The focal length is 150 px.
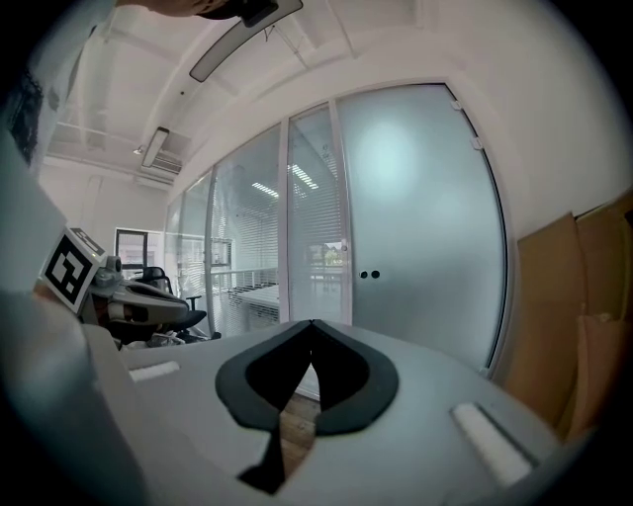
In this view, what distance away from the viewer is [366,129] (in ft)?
2.54

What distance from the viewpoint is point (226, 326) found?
48.88 inches

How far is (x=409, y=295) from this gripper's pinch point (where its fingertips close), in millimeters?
752

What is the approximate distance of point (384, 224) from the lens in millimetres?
735

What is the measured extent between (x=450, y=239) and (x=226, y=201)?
1.75 meters

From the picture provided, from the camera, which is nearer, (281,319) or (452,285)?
(452,285)

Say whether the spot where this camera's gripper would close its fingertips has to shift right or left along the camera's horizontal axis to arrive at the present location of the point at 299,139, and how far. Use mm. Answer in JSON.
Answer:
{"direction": "left", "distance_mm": 114}

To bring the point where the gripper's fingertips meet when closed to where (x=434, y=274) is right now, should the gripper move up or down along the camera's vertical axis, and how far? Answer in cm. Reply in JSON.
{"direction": "down", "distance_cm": 7.2}

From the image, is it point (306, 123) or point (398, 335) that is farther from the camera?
point (306, 123)

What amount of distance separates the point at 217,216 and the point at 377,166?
59.13 inches

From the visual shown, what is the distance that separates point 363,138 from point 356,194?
0.38m

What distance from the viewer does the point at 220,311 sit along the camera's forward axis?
129.1 centimetres

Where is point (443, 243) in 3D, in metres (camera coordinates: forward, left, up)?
(0.595, -0.628, 0.026)

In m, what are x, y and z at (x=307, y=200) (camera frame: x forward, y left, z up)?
(0.921, 0.052, 0.311)

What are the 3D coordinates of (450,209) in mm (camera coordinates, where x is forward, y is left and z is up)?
(581, -680, 200)

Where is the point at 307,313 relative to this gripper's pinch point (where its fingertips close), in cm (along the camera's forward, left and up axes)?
(78.5, 4.4, -35.8)

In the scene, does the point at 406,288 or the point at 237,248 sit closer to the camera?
the point at 406,288

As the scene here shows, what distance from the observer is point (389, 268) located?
711mm

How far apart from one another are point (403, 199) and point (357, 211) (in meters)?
0.25

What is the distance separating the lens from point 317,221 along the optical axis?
0.88 metres

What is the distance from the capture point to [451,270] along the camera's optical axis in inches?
22.43

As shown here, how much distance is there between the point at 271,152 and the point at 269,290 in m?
1.09

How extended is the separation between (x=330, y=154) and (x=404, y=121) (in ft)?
1.72

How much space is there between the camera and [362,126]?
0.78 meters

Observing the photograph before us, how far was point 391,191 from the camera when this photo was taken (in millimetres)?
720
